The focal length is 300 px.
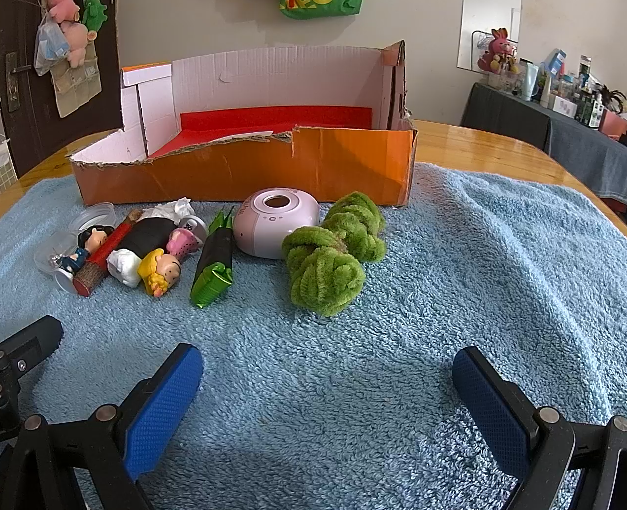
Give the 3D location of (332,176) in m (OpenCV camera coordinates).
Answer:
(0.011, -0.048, 0.182)

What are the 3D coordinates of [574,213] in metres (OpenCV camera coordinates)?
(0.224, -0.038, 0.189)

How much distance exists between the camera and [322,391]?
100 millimetres

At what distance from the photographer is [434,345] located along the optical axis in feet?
0.373

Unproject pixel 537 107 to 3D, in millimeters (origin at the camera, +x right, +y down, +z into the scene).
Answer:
(725, -494, 709)

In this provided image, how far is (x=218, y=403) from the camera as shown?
0.312 feet

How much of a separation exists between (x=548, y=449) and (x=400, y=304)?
0.092 m

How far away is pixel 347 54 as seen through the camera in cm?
29.7

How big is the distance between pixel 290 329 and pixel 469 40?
144.6 centimetres

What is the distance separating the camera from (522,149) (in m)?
0.376

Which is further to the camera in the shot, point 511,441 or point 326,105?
point 326,105

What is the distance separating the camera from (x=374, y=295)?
0.136m

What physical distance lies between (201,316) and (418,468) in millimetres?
106

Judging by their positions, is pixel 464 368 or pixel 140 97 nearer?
pixel 464 368

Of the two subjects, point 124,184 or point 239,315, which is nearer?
point 239,315

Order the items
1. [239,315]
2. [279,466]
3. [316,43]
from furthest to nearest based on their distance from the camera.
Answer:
1. [316,43]
2. [239,315]
3. [279,466]

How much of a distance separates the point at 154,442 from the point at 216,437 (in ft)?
0.085

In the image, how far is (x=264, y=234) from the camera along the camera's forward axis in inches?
5.71

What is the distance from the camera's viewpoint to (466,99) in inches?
44.27

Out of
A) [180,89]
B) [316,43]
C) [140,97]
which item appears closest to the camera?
[140,97]

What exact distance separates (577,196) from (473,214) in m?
0.187

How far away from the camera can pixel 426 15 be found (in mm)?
921

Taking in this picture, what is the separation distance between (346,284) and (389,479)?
0.071 metres
